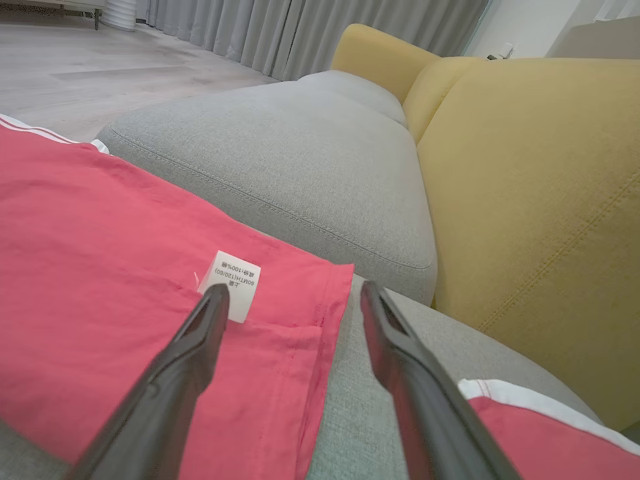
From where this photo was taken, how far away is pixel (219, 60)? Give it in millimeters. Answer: about 2947 mm
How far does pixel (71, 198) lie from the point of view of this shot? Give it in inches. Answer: about 8.2 in
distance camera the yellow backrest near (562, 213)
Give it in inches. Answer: about 15.3 in
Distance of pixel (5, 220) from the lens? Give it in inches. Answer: about 6.5 in
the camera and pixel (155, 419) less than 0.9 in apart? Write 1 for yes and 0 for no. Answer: 0
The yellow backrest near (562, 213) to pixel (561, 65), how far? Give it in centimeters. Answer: about 36.1 cm
